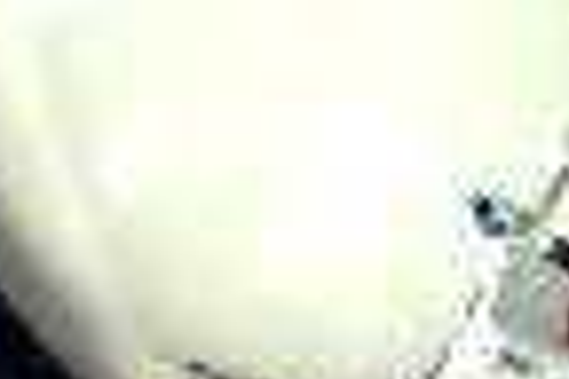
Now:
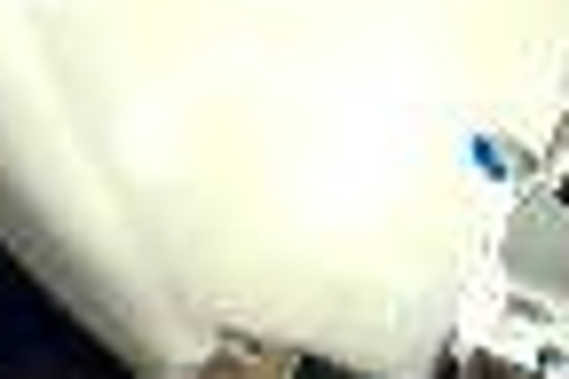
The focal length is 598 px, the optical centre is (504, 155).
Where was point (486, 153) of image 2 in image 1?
[485, 211]
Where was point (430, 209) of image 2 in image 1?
[413, 260]
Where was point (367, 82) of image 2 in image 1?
[366, 132]
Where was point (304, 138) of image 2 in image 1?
[296, 180]
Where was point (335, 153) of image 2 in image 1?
[326, 198]
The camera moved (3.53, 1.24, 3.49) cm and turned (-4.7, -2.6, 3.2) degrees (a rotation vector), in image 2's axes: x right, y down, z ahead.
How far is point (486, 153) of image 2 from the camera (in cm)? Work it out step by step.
Match in image 1: (485, 211)
Lens distortion: small
Corrected for the turn = (485, 211) rotated by (4.7, 2.6, -3.2) degrees = (514, 162)
Disparity in x = 514 - 486 = 28 px
Pixels from centre = 514 - 504 = 10 px
Depth = (focal length * move right - pixels from centre * move ahead) / disparity = (598 * 3.53 - 10 * 3.49) / 28 = (2110.94 - 34.9) / 28 = 2076.04 / 28 = 74.1 cm
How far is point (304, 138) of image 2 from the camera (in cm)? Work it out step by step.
Match in image 1: (296, 180)
Lens distortion: too large to triangulate
Depth ~ 125.9 cm
